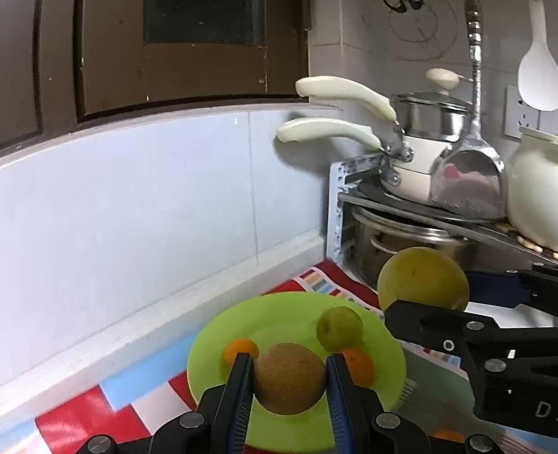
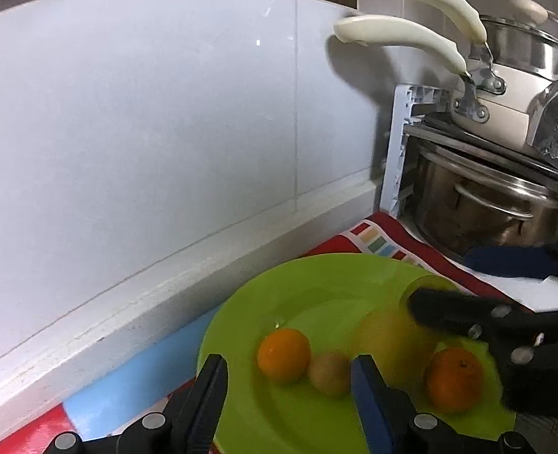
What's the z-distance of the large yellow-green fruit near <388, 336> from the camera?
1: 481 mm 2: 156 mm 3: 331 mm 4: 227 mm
2
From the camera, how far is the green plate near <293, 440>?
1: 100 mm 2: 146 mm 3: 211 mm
2
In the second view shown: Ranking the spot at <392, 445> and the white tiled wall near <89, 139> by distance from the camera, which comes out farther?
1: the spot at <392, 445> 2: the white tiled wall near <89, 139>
2
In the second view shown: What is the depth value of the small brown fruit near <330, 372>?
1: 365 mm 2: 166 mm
2
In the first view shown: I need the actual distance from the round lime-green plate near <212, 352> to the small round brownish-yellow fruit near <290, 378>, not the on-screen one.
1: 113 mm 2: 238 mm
2
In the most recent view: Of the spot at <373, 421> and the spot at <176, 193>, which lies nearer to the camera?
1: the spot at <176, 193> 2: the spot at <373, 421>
2
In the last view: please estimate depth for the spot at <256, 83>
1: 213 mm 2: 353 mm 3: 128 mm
1
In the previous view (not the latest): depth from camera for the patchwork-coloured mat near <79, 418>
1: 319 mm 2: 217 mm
2
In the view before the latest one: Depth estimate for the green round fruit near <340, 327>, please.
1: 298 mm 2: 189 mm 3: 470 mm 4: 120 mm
1
